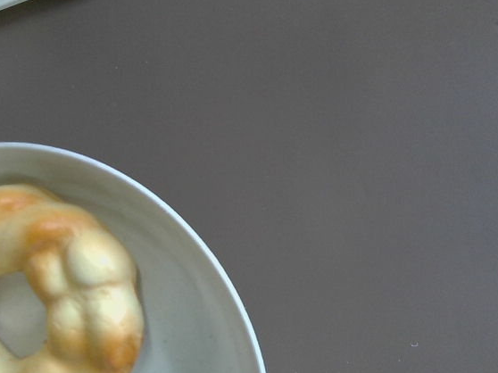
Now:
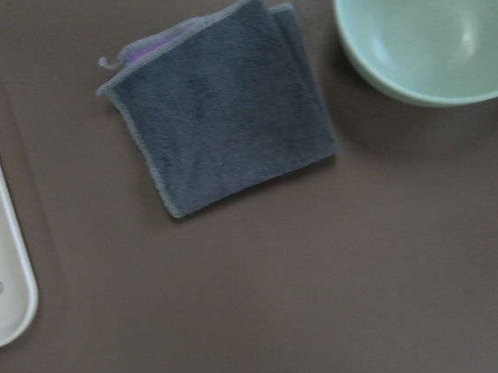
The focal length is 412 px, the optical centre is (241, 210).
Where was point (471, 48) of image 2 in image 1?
out of view
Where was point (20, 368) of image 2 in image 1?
out of view
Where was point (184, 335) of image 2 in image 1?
out of view
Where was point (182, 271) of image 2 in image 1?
out of view
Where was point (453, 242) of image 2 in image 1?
out of view
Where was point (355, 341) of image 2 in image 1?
out of view
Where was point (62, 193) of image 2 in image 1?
out of view
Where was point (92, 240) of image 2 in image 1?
out of view
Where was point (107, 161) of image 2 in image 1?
out of view
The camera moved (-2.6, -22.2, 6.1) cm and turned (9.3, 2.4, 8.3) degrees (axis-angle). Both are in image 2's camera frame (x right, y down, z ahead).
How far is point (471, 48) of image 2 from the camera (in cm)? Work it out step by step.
Match in image 1: out of view, so can't triangulate
Depth by eye ≈ 29.3 cm
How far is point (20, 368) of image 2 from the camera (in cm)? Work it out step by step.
Match in image 1: out of view, so can't triangulate
Depth by eye ≈ 30.9 cm
